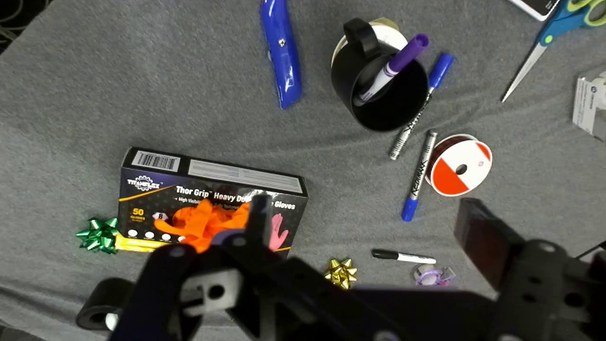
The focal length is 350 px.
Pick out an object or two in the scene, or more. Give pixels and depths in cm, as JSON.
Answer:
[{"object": "box", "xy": [246, 182], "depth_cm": 45.7}, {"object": "glove", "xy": [203, 223], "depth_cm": 42.4}]

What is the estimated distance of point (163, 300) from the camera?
0.09 meters

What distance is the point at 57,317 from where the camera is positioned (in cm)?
58.1

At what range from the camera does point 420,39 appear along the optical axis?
11.44 inches

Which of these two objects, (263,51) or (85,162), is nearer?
(263,51)

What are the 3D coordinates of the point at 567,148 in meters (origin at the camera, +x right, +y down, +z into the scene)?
(0.441, -0.040, 0.578)

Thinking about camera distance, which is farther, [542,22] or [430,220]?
[430,220]

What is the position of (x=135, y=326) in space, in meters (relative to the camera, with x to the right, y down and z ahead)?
(-0.038, 0.035, 0.079)

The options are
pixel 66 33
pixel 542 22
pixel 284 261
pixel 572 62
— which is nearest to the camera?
pixel 284 261

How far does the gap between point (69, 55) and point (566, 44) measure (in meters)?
0.64

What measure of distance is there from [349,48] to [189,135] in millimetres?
236

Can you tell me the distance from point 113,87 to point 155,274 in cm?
39.7

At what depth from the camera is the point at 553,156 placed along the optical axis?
58.3 centimetres

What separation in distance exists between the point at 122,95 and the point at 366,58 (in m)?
0.30

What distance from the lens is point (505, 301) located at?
82mm

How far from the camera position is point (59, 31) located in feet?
1.26

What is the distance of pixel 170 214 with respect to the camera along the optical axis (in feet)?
1.48

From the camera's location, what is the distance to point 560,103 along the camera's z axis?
20.89 inches
